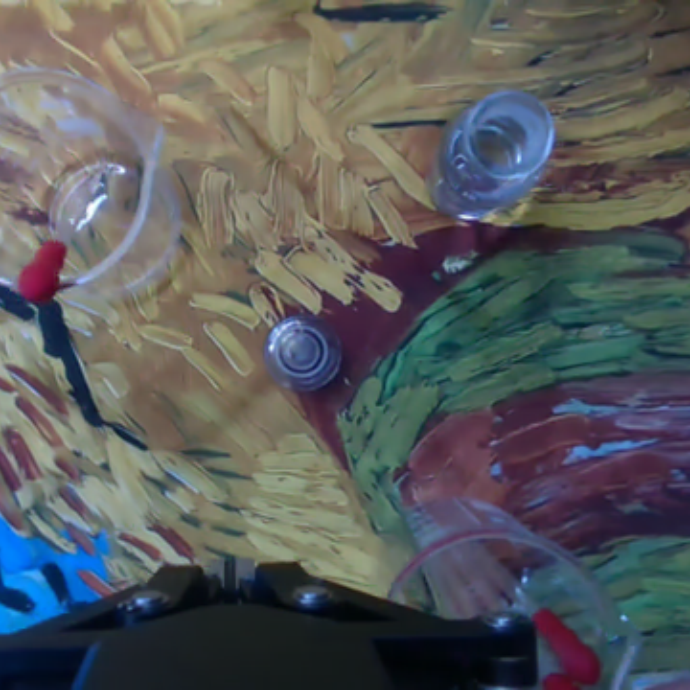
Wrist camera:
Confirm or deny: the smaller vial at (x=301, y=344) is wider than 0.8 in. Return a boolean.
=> true
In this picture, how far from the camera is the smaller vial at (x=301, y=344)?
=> 16.7 in
